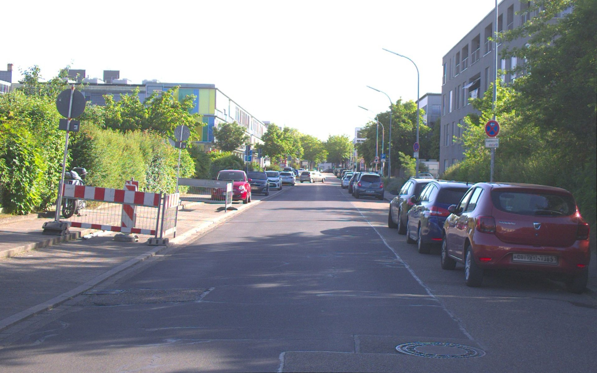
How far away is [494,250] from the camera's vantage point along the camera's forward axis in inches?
581

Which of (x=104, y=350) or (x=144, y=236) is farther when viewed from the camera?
(x=144, y=236)

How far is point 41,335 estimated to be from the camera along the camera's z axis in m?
10.3

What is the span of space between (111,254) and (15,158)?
6.31 meters

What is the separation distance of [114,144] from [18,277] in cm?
1902

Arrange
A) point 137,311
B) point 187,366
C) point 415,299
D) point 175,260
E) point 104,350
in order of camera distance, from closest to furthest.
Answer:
point 187,366, point 104,350, point 137,311, point 415,299, point 175,260

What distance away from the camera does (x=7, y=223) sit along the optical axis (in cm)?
2294

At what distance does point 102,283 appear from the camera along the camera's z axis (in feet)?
49.2

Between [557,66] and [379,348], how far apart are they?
1578 centimetres

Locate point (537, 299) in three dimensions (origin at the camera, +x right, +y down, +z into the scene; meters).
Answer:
(3.28, 1.58, 14.50)

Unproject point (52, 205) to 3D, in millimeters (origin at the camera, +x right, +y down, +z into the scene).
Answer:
(-6293, 586, 27447)

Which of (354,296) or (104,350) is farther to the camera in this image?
(354,296)

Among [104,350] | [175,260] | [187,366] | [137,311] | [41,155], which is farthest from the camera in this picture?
[41,155]

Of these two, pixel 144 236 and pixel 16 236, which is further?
pixel 144 236

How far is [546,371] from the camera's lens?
8742mm

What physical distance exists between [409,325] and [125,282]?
5.71 m

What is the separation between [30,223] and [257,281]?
9921mm

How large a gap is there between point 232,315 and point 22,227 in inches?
473

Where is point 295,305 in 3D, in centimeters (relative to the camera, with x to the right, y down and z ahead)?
(-1, 143, 1253)

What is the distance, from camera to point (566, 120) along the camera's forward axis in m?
23.0

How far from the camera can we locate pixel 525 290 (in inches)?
605

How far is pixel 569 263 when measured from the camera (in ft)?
48.1

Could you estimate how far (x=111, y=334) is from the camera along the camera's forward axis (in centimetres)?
1023
